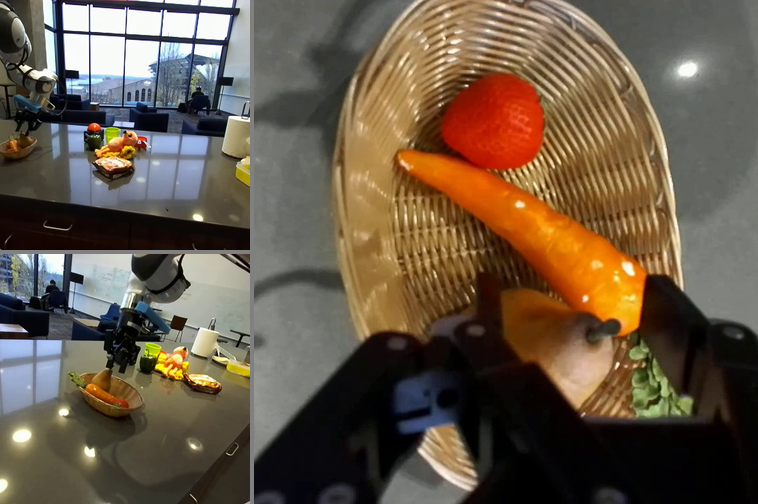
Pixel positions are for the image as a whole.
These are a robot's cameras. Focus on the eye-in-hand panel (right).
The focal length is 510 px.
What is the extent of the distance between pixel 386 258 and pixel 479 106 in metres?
0.082

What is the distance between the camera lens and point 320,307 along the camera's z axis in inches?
9.45

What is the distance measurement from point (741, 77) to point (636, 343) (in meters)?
0.206

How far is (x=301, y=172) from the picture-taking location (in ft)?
0.765

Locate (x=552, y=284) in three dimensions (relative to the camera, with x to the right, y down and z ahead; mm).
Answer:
(22, 16, 248)

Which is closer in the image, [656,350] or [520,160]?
[656,350]

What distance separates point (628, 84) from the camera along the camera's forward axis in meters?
0.243

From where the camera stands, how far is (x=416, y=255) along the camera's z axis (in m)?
0.254

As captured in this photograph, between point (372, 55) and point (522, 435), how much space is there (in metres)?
0.159

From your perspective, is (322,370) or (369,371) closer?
(369,371)

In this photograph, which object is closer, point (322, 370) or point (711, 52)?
point (322, 370)

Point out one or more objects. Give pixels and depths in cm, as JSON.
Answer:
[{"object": "carrot", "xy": [535, 233], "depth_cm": 24.1}, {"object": "wicker basket", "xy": [368, 237], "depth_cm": 21.4}, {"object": "pear", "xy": [560, 339], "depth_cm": 17.9}, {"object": "strawberry", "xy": [492, 122], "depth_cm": 22.6}]

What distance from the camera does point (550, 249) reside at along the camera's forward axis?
9.45 inches

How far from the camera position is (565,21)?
22.9 centimetres

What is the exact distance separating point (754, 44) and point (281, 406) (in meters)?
0.361

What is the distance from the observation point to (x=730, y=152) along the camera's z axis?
1.135 feet

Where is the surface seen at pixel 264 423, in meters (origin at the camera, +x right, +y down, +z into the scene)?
(-0.112, 0.079, 0.232)

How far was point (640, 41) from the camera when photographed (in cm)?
30.9
